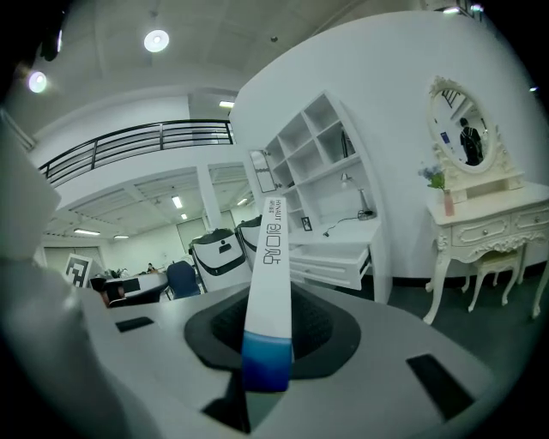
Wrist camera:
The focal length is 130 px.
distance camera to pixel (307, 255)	1028 mm.
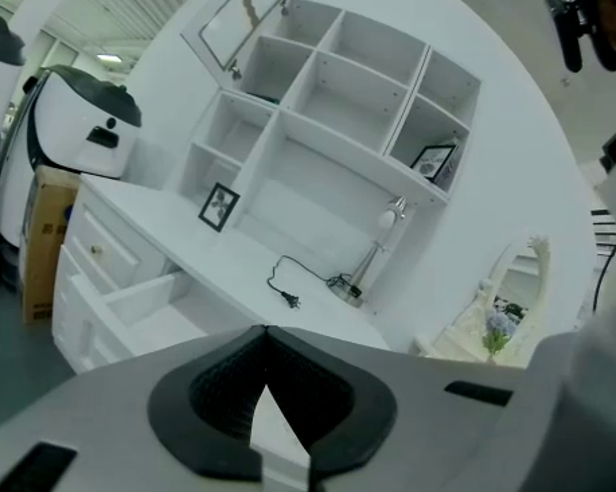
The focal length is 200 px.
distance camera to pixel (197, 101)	844 mm.
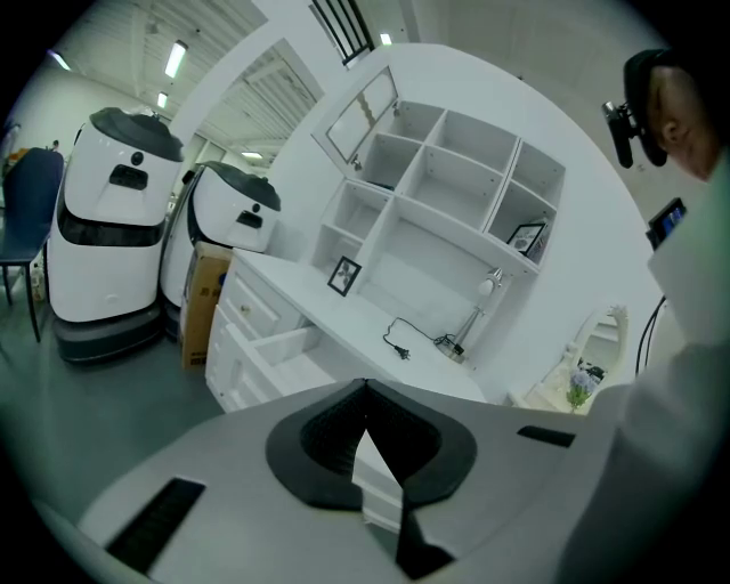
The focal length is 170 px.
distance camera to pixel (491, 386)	734 mm.
